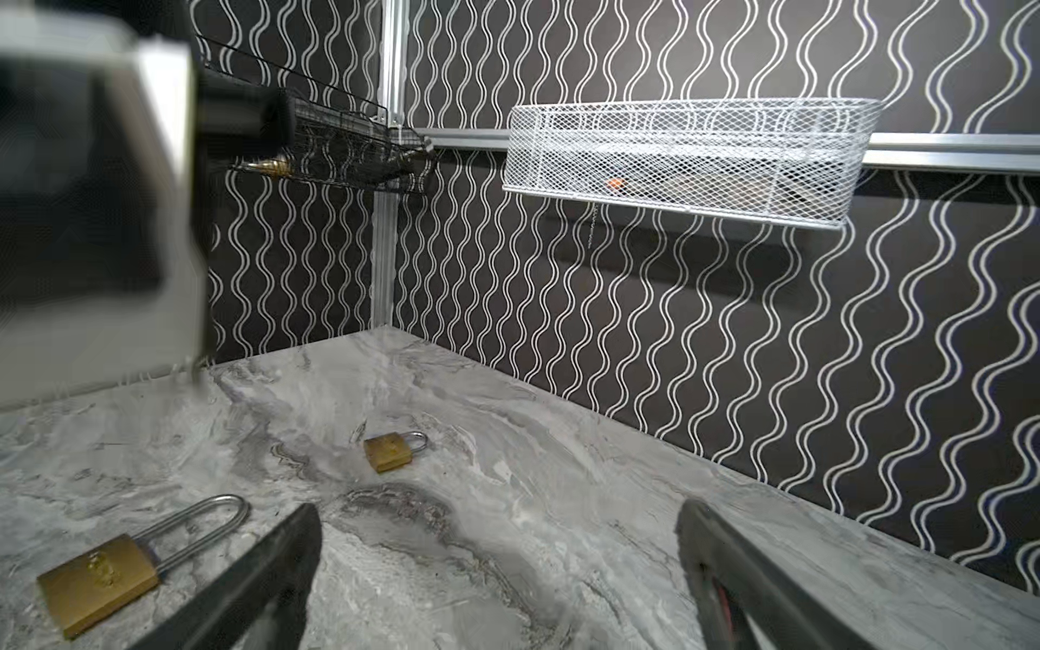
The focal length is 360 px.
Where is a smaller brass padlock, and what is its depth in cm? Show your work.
Position in the image: (391, 450)
Opposite edges: (366, 458), (429, 440)
Apparent size = sqrt((429 - 366)^2 + (458 - 440)^2) = 66 px
Real size ≈ 8.1 cm
Depth = focal length * real size / apparent size = 360 * 8.1 / 66 = 44.2 cm
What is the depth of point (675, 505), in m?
0.416
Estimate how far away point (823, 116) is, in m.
0.344
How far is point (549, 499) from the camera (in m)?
0.398
